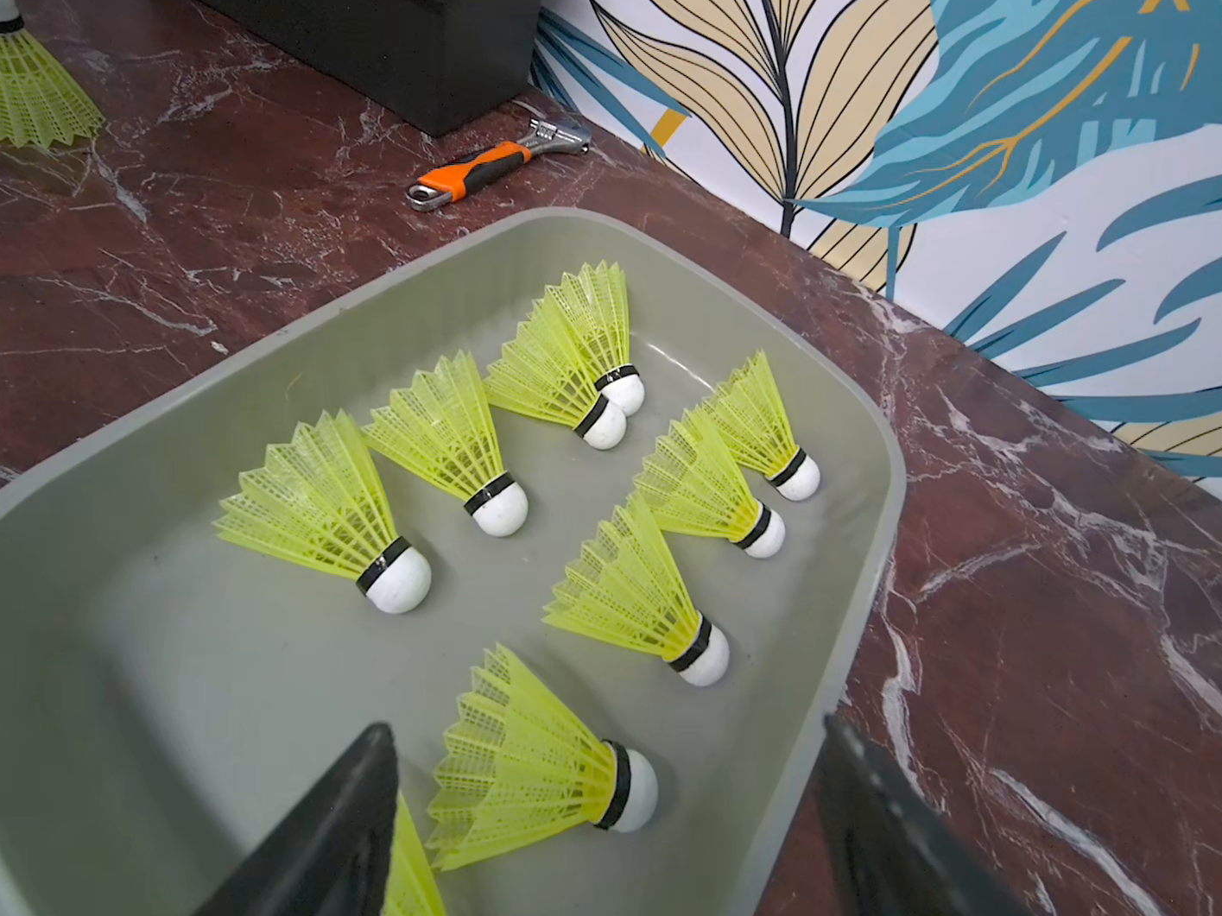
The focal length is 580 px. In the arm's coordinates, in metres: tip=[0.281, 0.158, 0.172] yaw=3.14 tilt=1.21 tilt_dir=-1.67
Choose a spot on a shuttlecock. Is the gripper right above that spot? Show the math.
Shuttlecock: at (530, 777)
Going straight down, the gripper lands at: (494, 877)
Offset right in the picture ≈ 0.004 m
Offset up in the picture ≈ 0.020 m
Picture right, in the arm's axes = (cos(yaw), sin(yaw)) = (cos(3.14), sin(3.14)) = (-1.000, 0.002)
Picture up, in the arm's axes = (-sin(yaw), cos(yaw)) = (-0.002, -1.000)
Move = offset right × picture right + offset up × picture up = 0.004 × (-1.000, 0.002) + 0.020 × (-0.002, -1.000) = (-0.004, -0.020) m
Goal = tip + move = (0.281, 0.158) + (-0.004, -0.020) = (0.277, 0.138) m
Length of the move = √((-0.004)² + (-0.020)²) = 0.02040 m
Lined up (within 0.02 m)? 0.02040 ≥ 0.02, so no
